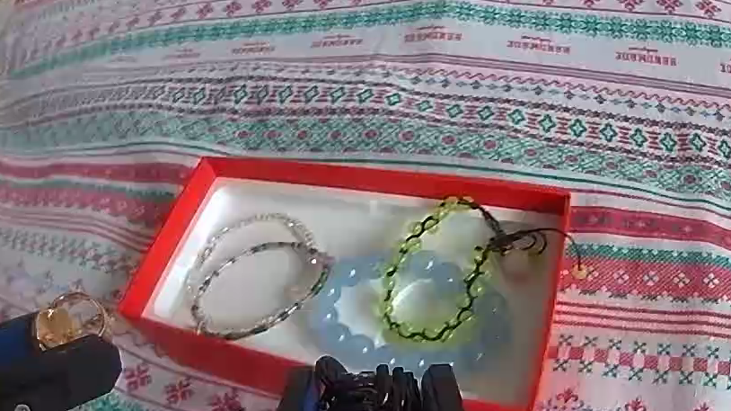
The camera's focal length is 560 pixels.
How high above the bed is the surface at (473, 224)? 31 millimetres
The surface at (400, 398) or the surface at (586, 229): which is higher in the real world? the surface at (400, 398)
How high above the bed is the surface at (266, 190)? 26 millimetres
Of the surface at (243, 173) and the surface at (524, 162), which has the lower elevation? the surface at (524, 162)
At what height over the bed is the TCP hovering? 97 millimetres
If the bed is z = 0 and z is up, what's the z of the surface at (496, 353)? 29 millimetres
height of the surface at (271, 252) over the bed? 21 millimetres
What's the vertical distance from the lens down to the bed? 222 millimetres
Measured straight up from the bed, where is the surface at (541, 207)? 35 millimetres
